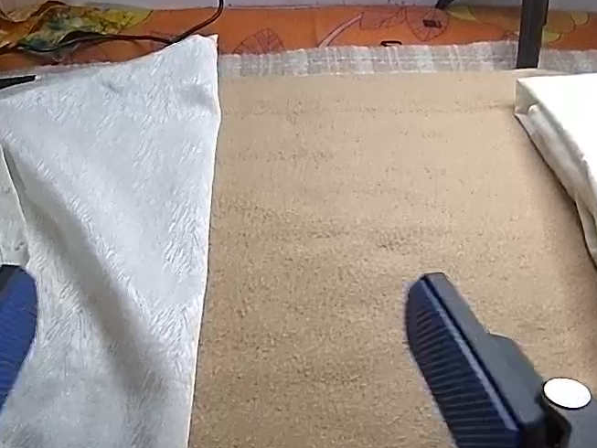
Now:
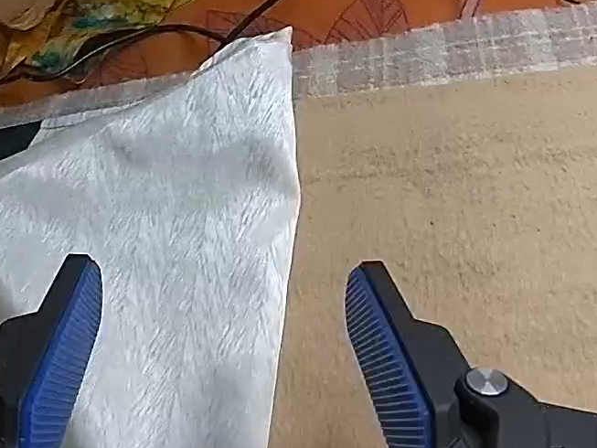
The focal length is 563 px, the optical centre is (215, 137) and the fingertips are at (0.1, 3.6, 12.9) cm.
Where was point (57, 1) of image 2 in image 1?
[40, 8]
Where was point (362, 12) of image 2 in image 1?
[255, 42]
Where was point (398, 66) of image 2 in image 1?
[277, 67]
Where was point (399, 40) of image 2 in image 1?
[279, 55]
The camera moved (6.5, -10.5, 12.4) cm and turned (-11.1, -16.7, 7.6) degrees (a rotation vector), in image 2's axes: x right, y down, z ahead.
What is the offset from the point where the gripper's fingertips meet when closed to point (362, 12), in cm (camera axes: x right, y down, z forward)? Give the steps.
In image 1: (255, 42)
Lens distortion: small
With the camera's turn undone = (255, 42) rotated by (11.1, 16.7, -7.6) degrees = (413, -103)
Disparity in y = -103 - 12 = -115 px
Pixels from centre = -103 - 137 = -240 px
Depth = (focal length · move down - pixels from centre · move ahead) / disparity = (563 · (-10.5) - (-240) · 12.4) / (-115) = (-5911.5 - (-2976)) / (-115) = -2935.5 / (-115) = 25.5 cm
Right of the camera ≈ 6.9 cm
Down from the camera ≈ -5.9 cm
Offset = (right, down, depth) - fingertips = (6.9, -5.9, 25.5) - (0.1, 3.6, 12.9) = (6.8, -9.5, 12.6) cm
Would closing now pinch that exact spot? no
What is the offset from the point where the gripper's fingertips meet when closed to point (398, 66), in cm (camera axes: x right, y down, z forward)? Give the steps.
In image 1: (277, 67)
Lens distortion: small
With the camera's turn undone = (277, 67) rotated by (11.1, 16.7, -7.6) degrees = (442, -79)
Disparity in y = -79 - 66 = -145 px
Pixels from centre = -79 - 137 = -216 px
Depth = (focal length · move down - pixels from centre · move ahead) / disparity = (563 · (-10.5) - (-216) · 12.4) / (-145) = (-5911.5 - (-2678.4)) / (-145) = -3233.1 / (-145) = 22.3 cm
Right of the camera ≈ 7.5 cm
Down from the camera ≈ -2.9 cm
Offset = (right, down, depth) - fingertips = (7.5, -2.9, 22.3) - (0.1, 3.6, 12.9) = (7.4, -6.5, 9.4) cm
Would closing now pinch that exact spot? no
